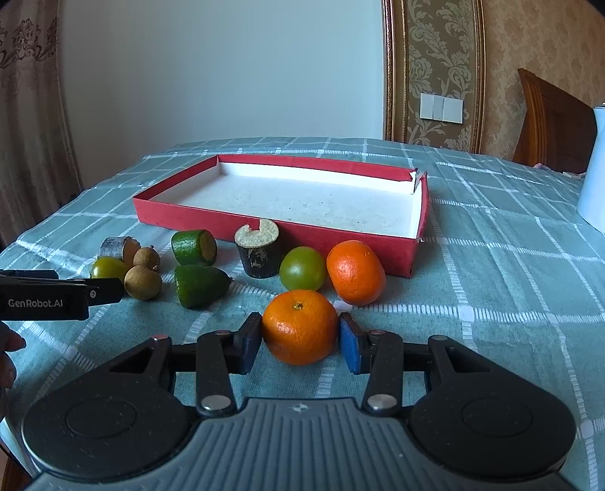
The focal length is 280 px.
Between the spot at pixel (299, 286) and the spot at pixel (111, 101), the nearer to the camera turns out to be the spot at pixel (299, 286).
Looking at the spot at pixel (203, 150) and the spot at pixel (176, 114), the one further back is the spot at pixel (176, 114).
Measured from the camera, the farther of the spot at pixel (279, 172) and the spot at pixel (238, 148) is the spot at pixel (238, 148).
From the spot at pixel (279, 172) to the spot at pixel (176, 114) it is 707 millimeters.
The scene depth at the spot at pixel (452, 87) is 749 millimeters.
